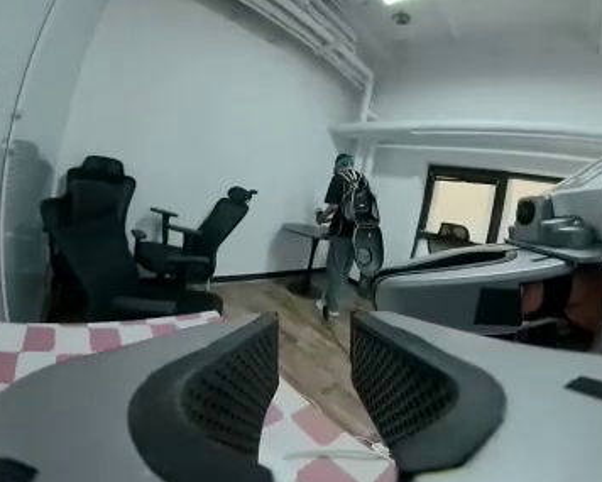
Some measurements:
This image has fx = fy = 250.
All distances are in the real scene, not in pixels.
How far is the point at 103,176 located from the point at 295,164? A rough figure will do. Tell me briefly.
Somewhere around 1.9 meters.
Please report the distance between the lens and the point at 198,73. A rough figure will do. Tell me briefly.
About 1.8 meters from the camera.
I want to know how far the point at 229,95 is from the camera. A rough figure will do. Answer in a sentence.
The point at 229,95 sits about 2.0 meters away.
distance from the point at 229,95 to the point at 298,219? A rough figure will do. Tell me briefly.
Straight line: 1.6 meters.
